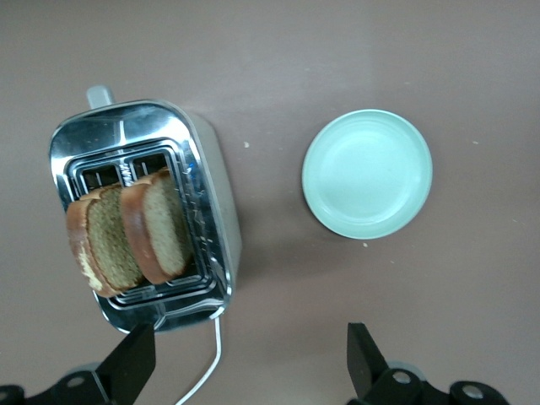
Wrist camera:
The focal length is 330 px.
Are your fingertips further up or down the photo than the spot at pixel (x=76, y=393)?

Up.

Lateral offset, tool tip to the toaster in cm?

Left: 14.2 centimetres.

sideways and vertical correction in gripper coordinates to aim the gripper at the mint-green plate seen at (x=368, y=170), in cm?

Right: 16.0 centimetres; up: 8.7 centimetres.

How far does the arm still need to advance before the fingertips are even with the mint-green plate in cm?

35.8 centimetres.

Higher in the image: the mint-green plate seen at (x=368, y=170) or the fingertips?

The mint-green plate seen at (x=368, y=170).

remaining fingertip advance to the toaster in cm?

16.4 centimetres.

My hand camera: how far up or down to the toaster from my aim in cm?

Up: 11.0 centimetres.

